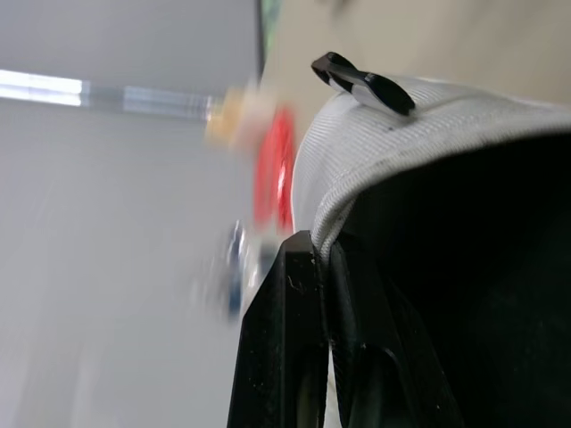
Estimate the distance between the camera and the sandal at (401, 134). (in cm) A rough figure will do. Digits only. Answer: 8
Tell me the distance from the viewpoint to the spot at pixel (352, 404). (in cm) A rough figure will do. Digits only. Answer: 6
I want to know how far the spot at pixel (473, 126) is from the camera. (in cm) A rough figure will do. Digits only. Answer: 7
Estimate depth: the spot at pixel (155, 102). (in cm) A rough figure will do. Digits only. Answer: 89
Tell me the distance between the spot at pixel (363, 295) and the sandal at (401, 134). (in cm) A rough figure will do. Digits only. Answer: 4
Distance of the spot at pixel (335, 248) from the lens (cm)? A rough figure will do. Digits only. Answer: 8
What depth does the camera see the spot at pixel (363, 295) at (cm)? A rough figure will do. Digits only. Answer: 7
